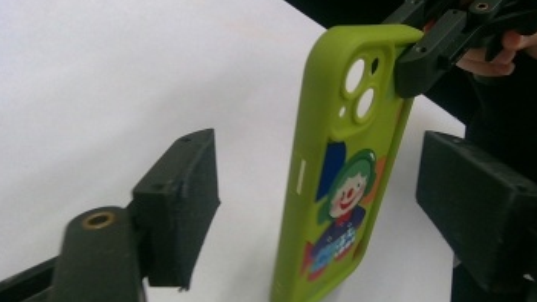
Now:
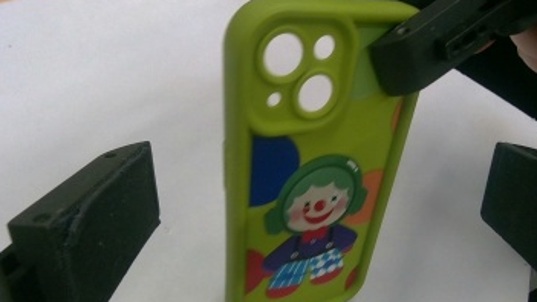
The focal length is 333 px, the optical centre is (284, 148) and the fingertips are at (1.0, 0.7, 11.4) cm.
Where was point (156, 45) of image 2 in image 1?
[119, 43]
